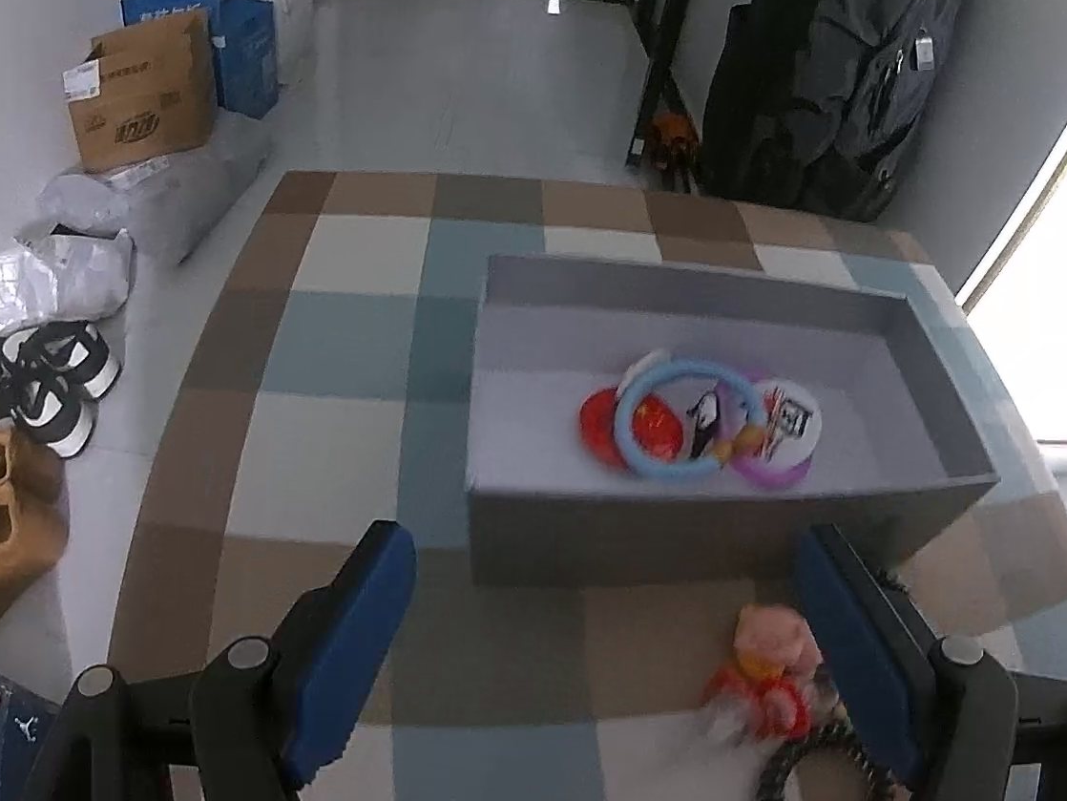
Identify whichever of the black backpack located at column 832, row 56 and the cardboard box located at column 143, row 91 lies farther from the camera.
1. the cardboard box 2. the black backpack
1.
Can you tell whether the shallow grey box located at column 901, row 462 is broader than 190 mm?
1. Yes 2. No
2.
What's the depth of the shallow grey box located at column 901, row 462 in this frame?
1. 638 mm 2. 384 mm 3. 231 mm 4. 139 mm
3.
